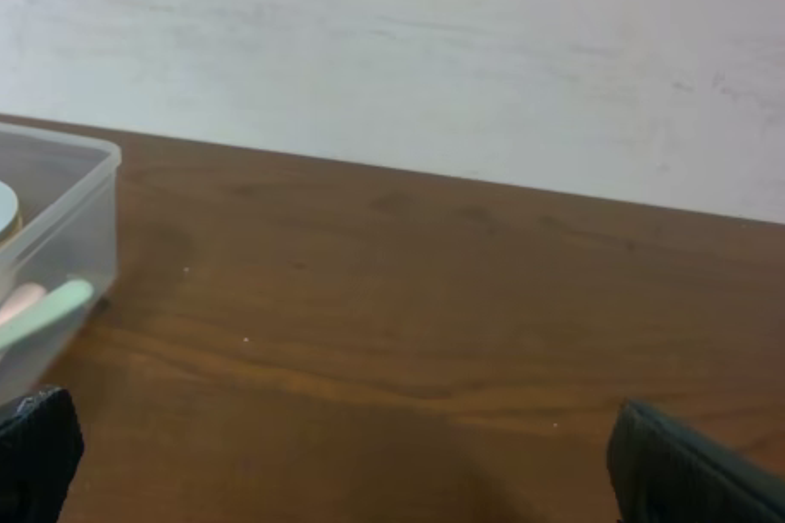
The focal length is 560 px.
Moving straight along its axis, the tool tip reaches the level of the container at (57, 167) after 0.271m.
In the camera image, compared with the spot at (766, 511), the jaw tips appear higher.
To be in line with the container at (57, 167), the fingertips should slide 0.182m left.
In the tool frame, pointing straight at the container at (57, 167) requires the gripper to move down.
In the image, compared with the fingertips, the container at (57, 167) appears higher.
